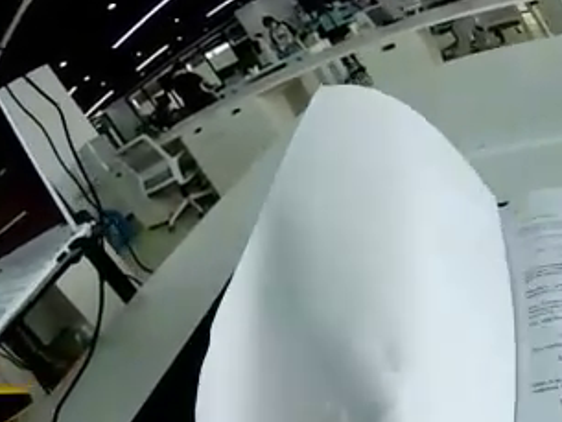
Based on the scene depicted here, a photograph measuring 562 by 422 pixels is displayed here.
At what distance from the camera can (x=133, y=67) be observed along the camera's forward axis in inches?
199.93

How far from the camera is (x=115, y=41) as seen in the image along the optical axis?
479.4 cm

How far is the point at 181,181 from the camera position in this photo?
308.3 cm

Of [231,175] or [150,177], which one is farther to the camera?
[150,177]

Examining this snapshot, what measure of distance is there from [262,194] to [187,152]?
2703mm

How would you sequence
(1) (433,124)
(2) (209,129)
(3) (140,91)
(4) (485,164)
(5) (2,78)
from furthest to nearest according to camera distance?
(3) (140,91) > (5) (2,78) > (2) (209,129) > (1) (433,124) > (4) (485,164)

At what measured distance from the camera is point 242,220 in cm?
59.0

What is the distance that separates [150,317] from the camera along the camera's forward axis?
453 millimetres

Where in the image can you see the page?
[369,319]

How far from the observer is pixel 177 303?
1.489 feet

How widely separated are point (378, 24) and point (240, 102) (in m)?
1.43

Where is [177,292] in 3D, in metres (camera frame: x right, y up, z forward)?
(-0.132, -0.104, 0.480)

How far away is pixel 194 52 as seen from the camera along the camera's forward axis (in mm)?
5244

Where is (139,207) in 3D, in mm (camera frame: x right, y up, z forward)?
(-1308, 58, 3461)

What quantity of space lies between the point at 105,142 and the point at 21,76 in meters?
1.79

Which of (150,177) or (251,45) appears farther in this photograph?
(251,45)

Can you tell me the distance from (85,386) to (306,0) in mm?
6028

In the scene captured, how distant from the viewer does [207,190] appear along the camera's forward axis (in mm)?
3298
